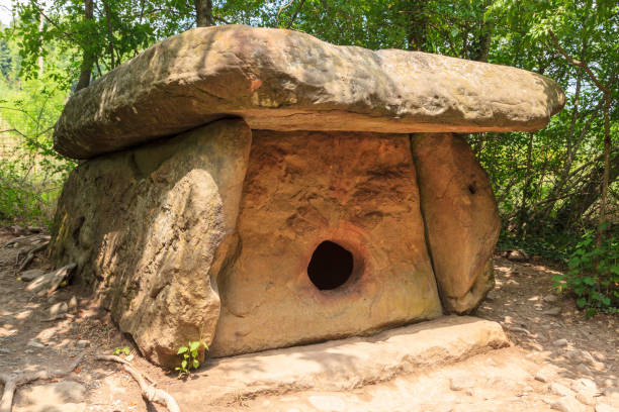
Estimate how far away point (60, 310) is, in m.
3.574
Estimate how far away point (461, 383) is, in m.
3.150
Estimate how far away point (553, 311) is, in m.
4.418
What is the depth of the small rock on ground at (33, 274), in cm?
423.8
